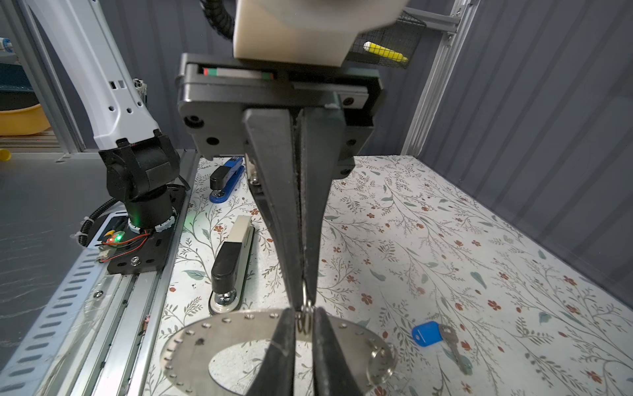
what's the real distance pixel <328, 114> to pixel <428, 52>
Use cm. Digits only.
77.0
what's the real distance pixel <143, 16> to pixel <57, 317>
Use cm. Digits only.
55.5
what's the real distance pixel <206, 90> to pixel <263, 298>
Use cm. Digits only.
27.9
